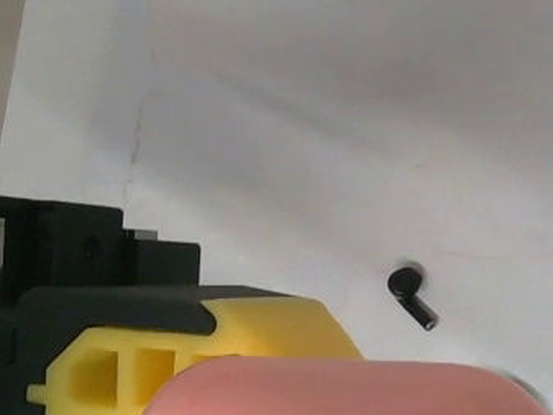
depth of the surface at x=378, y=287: 32.5 centimeters
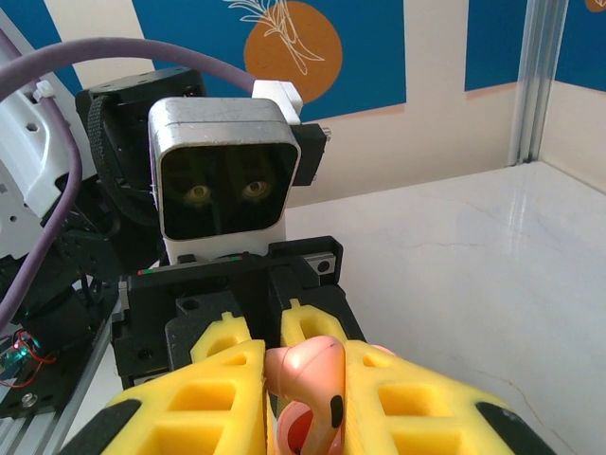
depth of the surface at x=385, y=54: 61.7 centimeters
